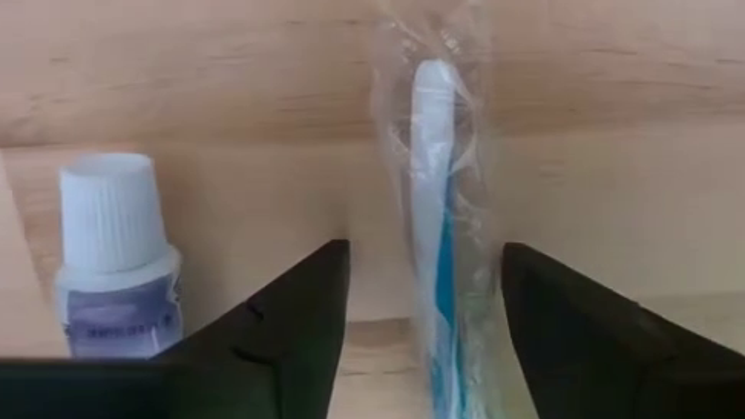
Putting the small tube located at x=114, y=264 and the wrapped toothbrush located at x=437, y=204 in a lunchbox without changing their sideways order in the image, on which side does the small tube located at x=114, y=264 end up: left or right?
left
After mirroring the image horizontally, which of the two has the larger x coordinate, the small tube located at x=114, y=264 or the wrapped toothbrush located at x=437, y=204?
the small tube
